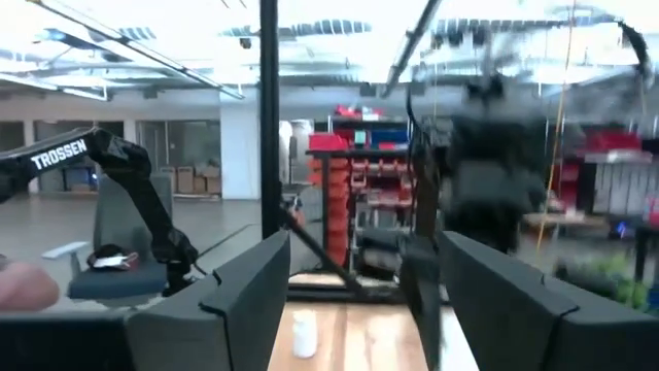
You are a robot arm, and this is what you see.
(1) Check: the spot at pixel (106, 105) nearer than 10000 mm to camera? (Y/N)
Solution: Y
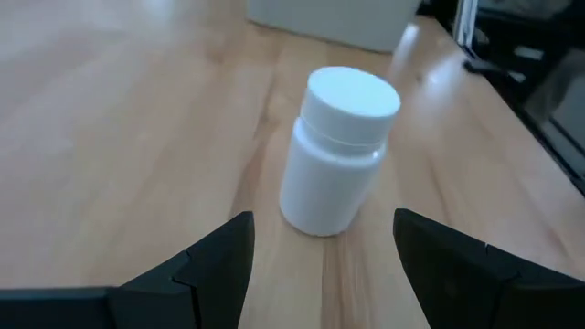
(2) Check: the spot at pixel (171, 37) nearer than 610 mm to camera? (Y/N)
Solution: Y
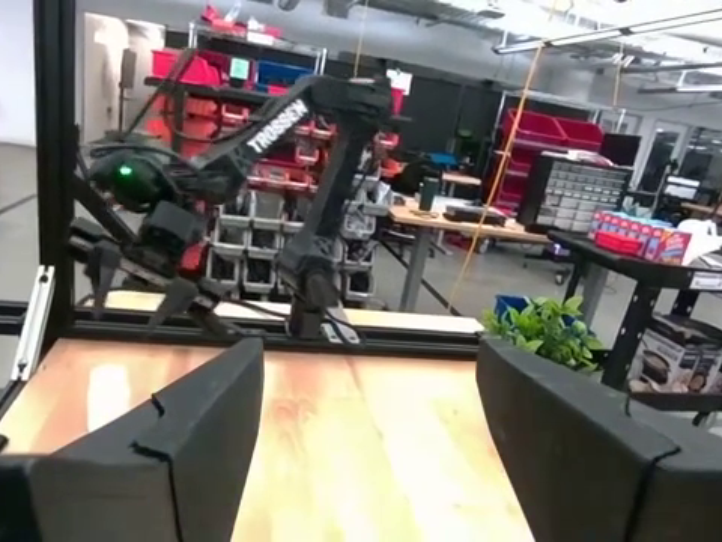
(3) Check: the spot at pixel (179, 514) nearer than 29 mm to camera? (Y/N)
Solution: N
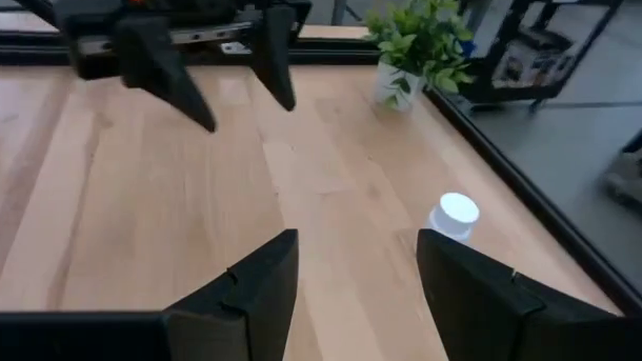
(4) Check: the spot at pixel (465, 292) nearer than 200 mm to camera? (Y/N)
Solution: Y
